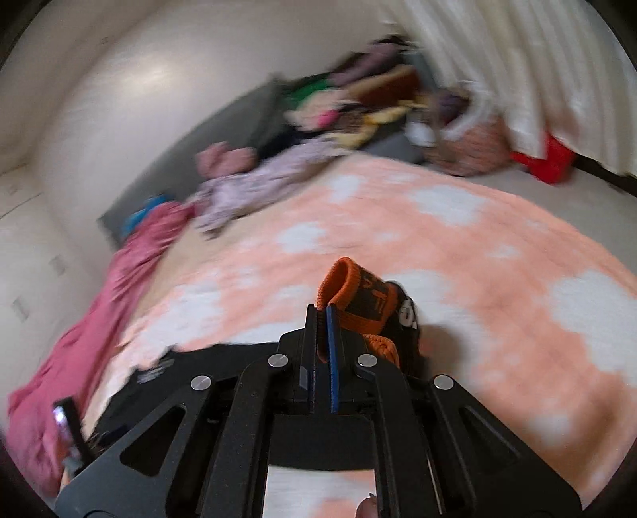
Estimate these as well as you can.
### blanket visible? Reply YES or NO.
YES.

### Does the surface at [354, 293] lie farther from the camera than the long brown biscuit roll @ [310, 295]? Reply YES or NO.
No long brown biscuit roll in view, so I can't say.

